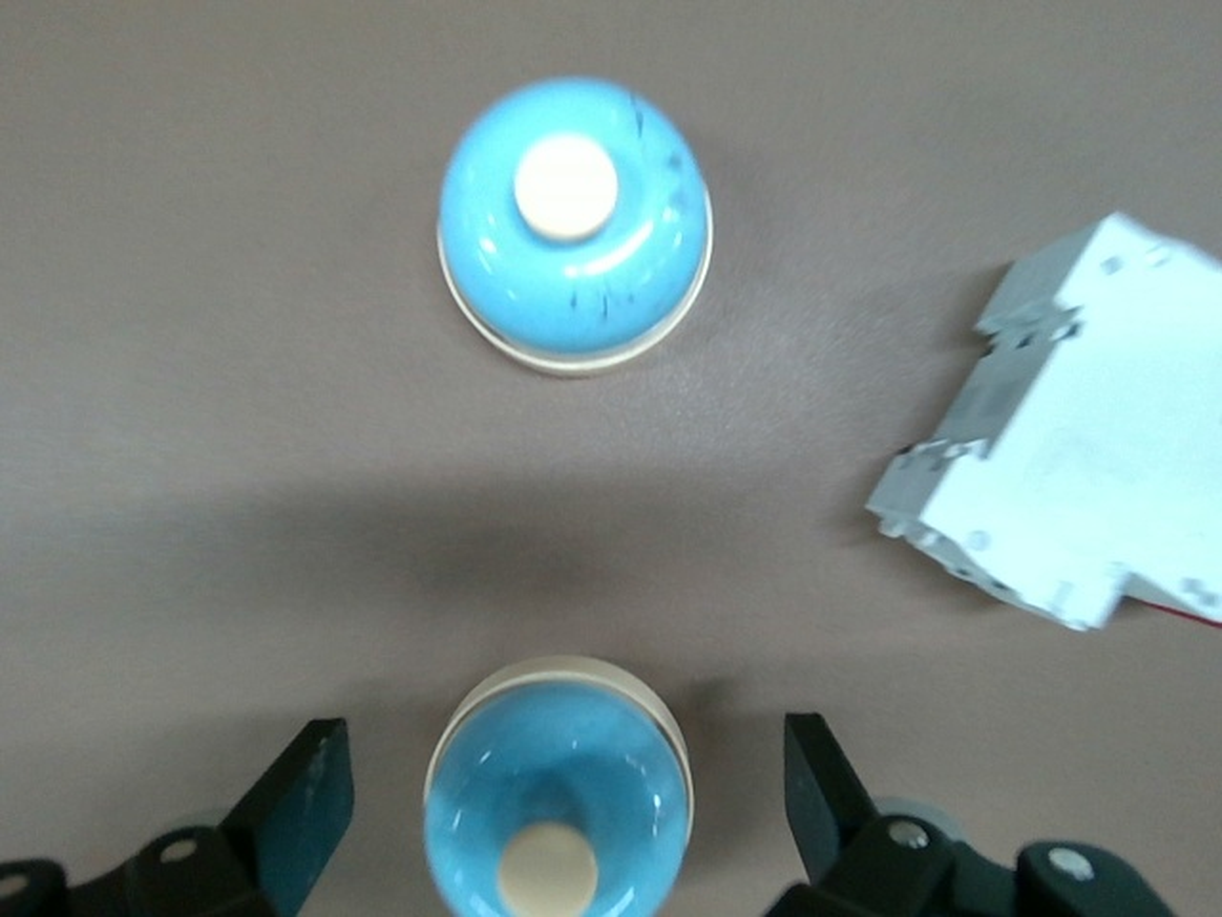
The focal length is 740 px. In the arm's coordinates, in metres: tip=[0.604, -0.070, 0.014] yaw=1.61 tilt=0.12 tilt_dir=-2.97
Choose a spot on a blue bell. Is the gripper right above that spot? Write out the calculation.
Blue bell: pixel (556, 803)
Spot straight below the gripper: (566, 730)
Error right in the image ~ -0.001 m
Error up in the image ~ -0.009 m
Image right, in the arm's axes = (cos(yaw), sin(yaw)) = (cos(1.61), sin(1.61)) = (-0.039, 0.999)
Image up, in the arm's axes = (-sin(yaw), cos(yaw)) = (-0.999, -0.039)
Move = error right * image right + error up * image up = -0.001 * (-0.039, 0.999) + (-0.009) * (-0.999, -0.039) = (0.009, -0.001) m
Target = tip + move = (0.604, -0.070) + (0.009, -0.001) = (0.613, -0.071) m
Length of the move = sqrt(0.009**2 + (-0.001)**2) = 0.009 m
Lined up (within 0.02 m)? 0.009 < 0.02, so yes
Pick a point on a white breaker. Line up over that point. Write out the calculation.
White breaker: pixel (1068, 451)
Spot straight below the gripper: (566, 730)
Error right in the image ~ 0.102 m
Error up in the image ~ 0.060 m
Image right, in the arm's axes = (cos(yaw), sin(yaw)) = (cos(1.61), sin(1.61)) = (-0.039, 0.999)
Image up, in the arm's axes = (-sin(yaw), cos(yaw)) = (-0.999, -0.039)
Move = error right * image right + error up * image up = 0.102 * (-0.039, 0.999) + 0.060 * (-0.999, -0.039) = (-0.064, 0.100) m
Target = tip + move = (0.604, -0.070) + (-0.064, 0.100) = (0.540, 0.030) m
Length of the move = sqrt((-0.064)**2 + 0.100**2) = 0.119 m
Lined up before moving (within 0.02 m)? 0.119 >= 0.02, so no
